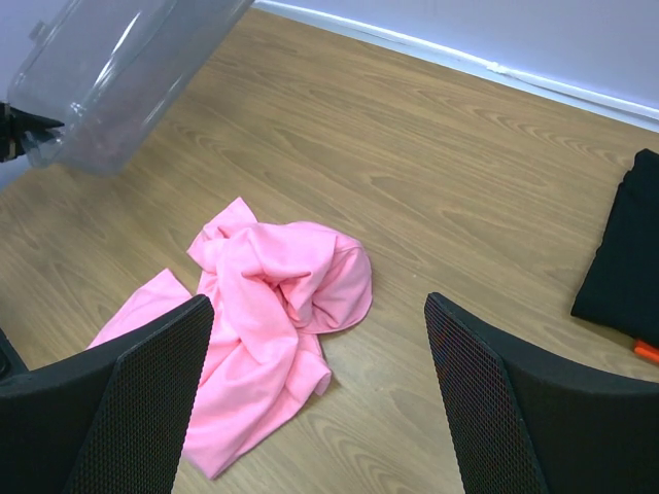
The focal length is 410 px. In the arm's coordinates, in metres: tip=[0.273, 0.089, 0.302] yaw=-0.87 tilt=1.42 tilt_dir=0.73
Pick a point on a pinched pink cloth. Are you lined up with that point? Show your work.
Pinched pink cloth: pixel (282, 285)
Spot straight below the gripper: (380, 423)
Error right in the image: about -0.089 m
Error up in the image: about 0.129 m
Image right, in the arm's axes = (cos(yaw), sin(yaw)) = (cos(-0.87), sin(-0.87)) = (0.645, -0.764)
Image up, in the arm's axes = (-sin(yaw), cos(yaw)) = (0.764, 0.645)
Move = error right * image right + error up * image up = -0.089 * (0.645, -0.764) + 0.129 * (0.764, 0.645) = (0.041, 0.151) m
New position = tip + move = (0.273, 0.089) + (0.041, 0.151) = (0.314, 0.240) m
Length of the move = sqrt(0.041^2 + 0.151^2) = 0.156 m
Lined up (within 0.02 m)? 0.156 >= 0.02, so no
